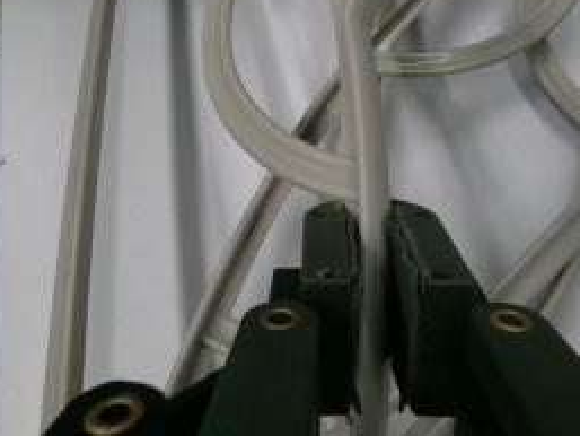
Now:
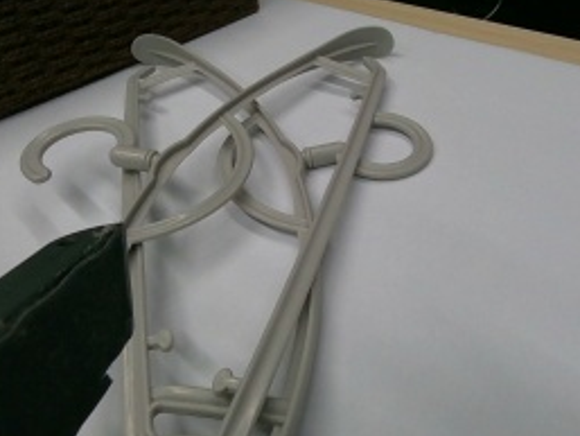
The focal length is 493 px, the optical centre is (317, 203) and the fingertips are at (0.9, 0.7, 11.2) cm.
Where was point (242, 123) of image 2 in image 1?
out of view
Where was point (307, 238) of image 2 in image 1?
out of view
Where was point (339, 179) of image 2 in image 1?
out of view
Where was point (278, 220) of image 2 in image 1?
[574, 106]
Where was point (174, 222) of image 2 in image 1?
[433, 62]
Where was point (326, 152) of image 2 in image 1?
out of view
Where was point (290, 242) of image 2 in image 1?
[575, 145]
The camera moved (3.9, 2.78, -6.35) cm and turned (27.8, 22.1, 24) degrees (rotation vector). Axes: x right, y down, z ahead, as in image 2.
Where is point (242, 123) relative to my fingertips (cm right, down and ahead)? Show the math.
In image 1: out of view, so can't triangulate
Depth ~ 33.8 cm
Right of the camera = (x - centre x) * depth / focal length = (242 - 317) * 33.8 / 493 = -5.1 cm
Down from the camera = (y - centre y) * depth / focal length = (123 - 203) * 33.8 / 493 = -5.5 cm
From the fingertips = (right, down, depth) - fingertips = (-5.1, -5.5, 33.8) - (0.9, 0.7, 11.2) = (-6.0, -6.2, 22.6) cm
Is that point where the fingertips would close? no
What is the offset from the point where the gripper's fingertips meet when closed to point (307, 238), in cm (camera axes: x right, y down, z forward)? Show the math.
In image 1: out of view, so can't triangulate
Depth ~ 24.9 cm
Right of the camera = (x - centre x) * depth / focal length = (307 - 317) * 24.9 / 493 = -0.5 cm
Down from the camera = (y - centre y) * depth / focal length = (238 - 203) * 24.9 / 493 = 1.8 cm
From the fingertips = (right, down, depth) - fingertips = (-0.5, 1.8, 24.9) - (0.9, 0.7, 11.2) = (-1.4, 1.1, 13.7) cm
Is that point where the fingertips would close? no
